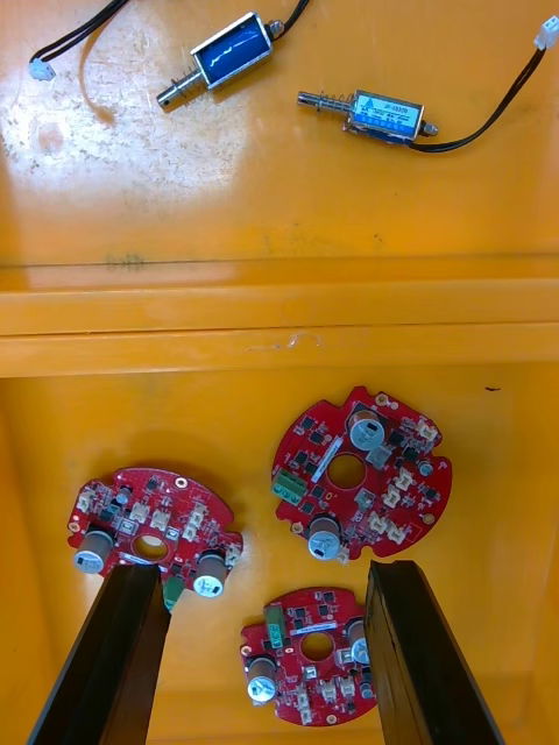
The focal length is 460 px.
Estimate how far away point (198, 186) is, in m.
0.208
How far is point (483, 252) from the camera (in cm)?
21.7
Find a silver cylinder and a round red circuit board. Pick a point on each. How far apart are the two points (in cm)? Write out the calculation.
Silver cylinder: pixel (92, 554), depth ~ 23.2 cm
Round red circuit board: pixel (181, 518), depth ~ 23.8 cm
Gap in the image plane ~ 4.7 cm
Depth gap = 23.8 - 23.2 = 0.6 cm
Total distance = sqrt(gap in the image plane**2 + depth gap**2) = sqrt(4.7**2 + 0.6**2) = 4.7 cm
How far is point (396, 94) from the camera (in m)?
0.199
